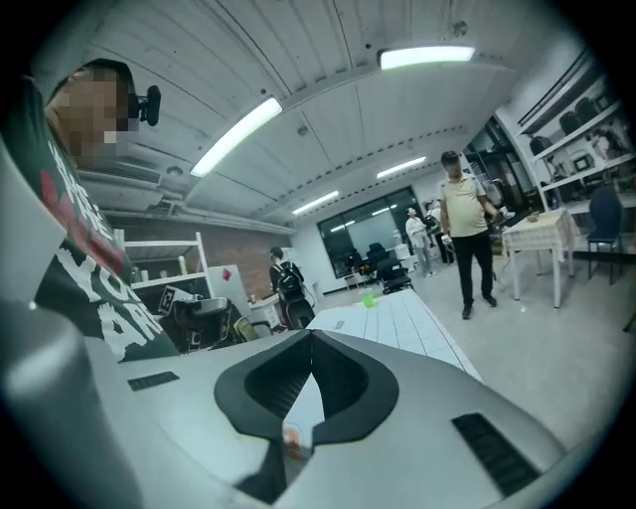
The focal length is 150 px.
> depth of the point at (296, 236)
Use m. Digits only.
4.98
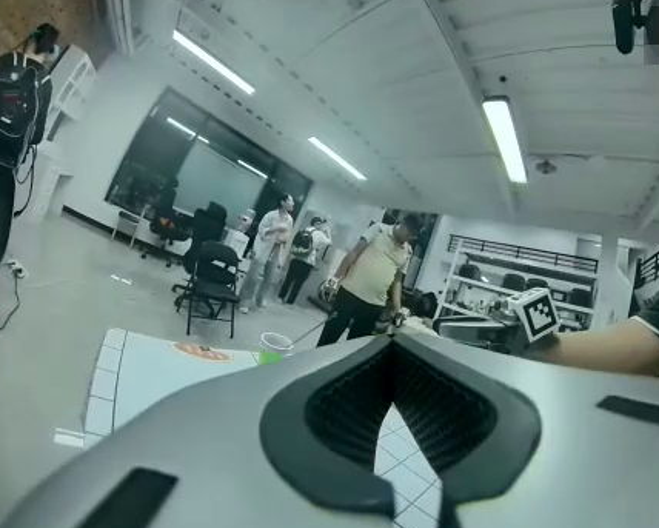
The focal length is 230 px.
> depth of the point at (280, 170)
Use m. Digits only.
4.84
